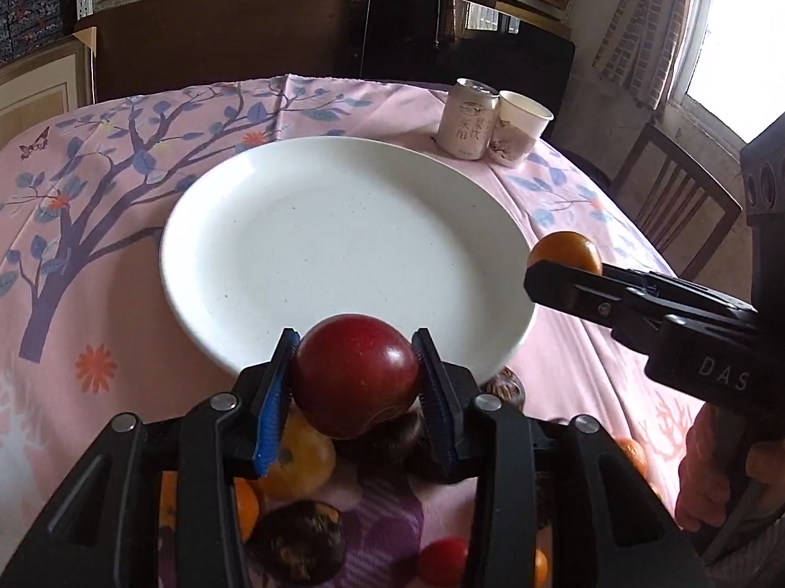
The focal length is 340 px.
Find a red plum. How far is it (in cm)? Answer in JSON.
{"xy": [355, 381], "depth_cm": 8.7}
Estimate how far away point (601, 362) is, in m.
0.207
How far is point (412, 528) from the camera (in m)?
0.128
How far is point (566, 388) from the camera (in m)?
0.192
